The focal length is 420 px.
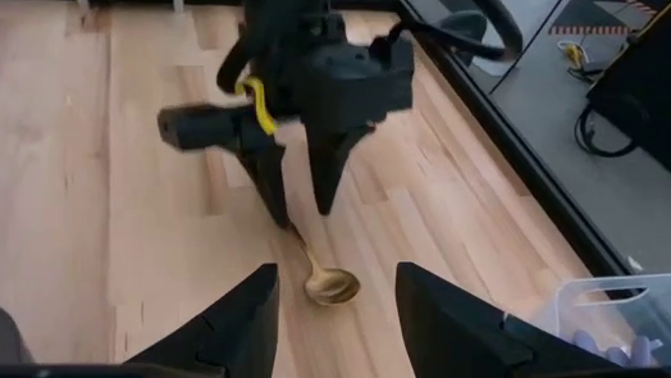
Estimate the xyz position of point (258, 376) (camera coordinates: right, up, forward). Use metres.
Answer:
(-0.015, -0.035, 0.076)

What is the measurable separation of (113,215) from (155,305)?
8.2 cm

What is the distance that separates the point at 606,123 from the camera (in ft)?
7.171

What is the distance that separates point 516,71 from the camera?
7.960 feet

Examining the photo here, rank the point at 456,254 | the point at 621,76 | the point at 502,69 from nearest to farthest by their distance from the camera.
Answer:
the point at 456,254, the point at 621,76, the point at 502,69

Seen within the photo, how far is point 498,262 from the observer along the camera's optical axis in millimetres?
359

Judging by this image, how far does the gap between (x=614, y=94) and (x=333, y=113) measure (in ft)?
7.659

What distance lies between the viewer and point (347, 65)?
0.230m

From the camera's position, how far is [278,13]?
0.808ft

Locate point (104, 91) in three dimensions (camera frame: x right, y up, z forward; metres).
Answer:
(-0.219, 0.092, 0.381)

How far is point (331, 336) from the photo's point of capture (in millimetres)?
278

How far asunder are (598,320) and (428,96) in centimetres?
28.5

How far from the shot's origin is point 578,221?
0.388m

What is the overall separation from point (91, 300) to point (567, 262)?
38.3 cm

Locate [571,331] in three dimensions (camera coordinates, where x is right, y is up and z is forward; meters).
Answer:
(0.181, -0.109, 0.326)

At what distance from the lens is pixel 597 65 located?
8.687 feet

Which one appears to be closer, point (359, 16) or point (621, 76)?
point (359, 16)

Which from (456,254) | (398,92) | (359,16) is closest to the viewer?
(398,92)

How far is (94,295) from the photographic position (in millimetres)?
255

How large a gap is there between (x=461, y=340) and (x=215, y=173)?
303mm

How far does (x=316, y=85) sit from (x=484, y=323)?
182mm

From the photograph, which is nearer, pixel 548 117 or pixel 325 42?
pixel 325 42

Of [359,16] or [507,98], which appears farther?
[507,98]
